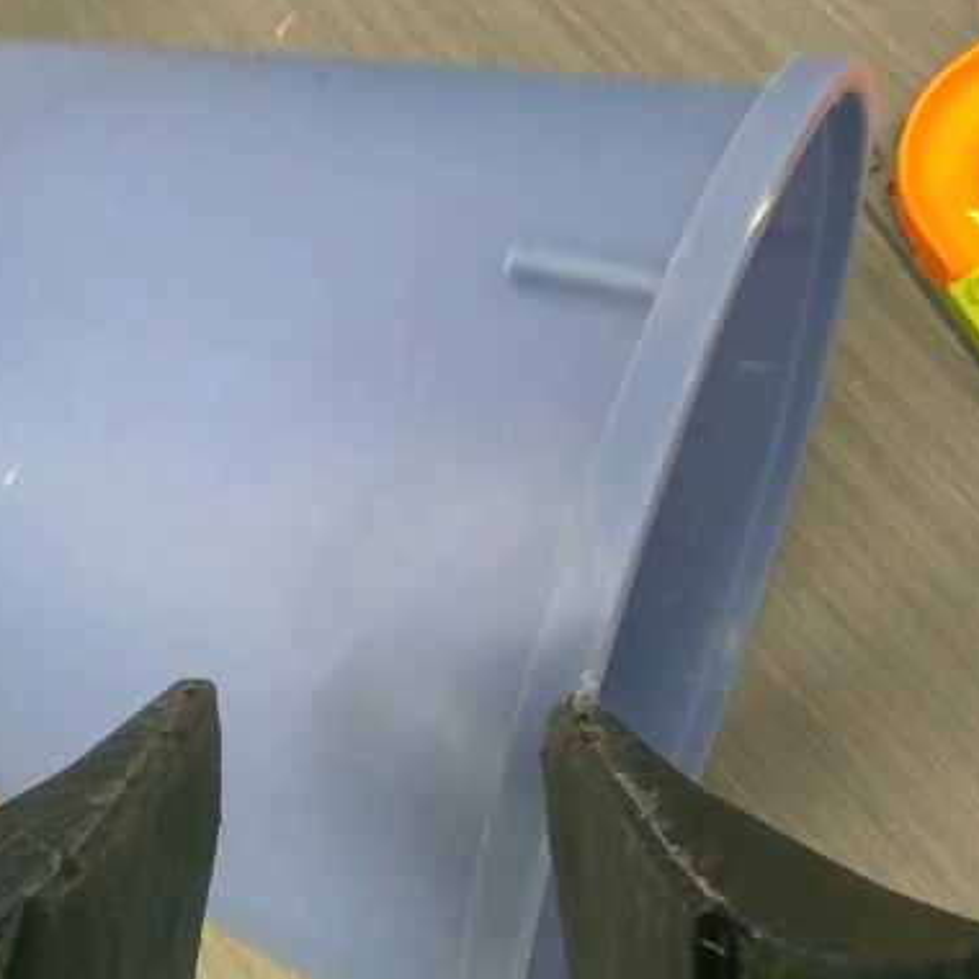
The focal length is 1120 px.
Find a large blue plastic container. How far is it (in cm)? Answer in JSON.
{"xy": [266, 374], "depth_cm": 18.2}
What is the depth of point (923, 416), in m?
0.377
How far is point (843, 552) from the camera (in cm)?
37.5
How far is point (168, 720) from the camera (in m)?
0.128
